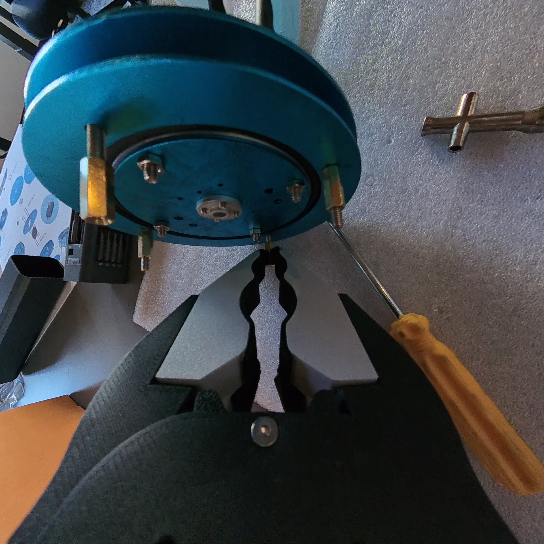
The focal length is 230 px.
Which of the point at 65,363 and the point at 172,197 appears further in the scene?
the point at 65,363

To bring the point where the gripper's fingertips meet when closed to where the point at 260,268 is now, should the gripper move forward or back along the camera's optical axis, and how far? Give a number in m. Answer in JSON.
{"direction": "back", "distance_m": 0.031}

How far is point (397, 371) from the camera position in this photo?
66 mm

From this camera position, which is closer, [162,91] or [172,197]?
[162,91]

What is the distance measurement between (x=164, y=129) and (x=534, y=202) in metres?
0.149

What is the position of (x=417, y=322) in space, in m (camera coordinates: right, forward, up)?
(0.065, 0.102, -0.023)

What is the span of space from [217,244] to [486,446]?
15.3cm

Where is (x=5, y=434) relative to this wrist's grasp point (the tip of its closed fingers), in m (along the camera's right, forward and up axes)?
(-0.224, 0.040, -0.152)

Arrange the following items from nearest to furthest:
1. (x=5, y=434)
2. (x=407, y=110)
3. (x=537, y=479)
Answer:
(x=537, y=479) → (x=407, y=110) → (x=5, y=434)

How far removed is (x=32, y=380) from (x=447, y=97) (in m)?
0.503

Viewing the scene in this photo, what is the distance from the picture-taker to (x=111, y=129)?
6.1 centimetres

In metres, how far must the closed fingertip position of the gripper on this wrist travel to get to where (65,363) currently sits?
0.294

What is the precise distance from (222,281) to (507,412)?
13.5 cm

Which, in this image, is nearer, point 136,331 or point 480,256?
point 480,256

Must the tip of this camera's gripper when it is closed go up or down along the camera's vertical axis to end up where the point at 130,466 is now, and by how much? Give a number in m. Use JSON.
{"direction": "down", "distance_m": 0.053}

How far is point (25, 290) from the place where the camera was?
9.81 inches

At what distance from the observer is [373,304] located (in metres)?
0.125

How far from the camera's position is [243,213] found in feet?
0.343

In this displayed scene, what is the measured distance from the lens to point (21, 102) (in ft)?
6.906

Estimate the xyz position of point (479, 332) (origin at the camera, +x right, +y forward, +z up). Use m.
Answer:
(0.095, 0.104, -0.028)

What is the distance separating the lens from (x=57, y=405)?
238 mm

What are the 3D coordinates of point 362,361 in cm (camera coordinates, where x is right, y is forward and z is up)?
(2.7, 6.9, -2.7)

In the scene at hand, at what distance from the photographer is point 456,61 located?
0.117m

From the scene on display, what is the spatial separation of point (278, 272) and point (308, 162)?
61 millimetres

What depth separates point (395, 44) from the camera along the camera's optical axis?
0.131m

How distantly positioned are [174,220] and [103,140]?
0.161 ft

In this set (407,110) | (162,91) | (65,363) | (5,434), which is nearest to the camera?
(162,91)
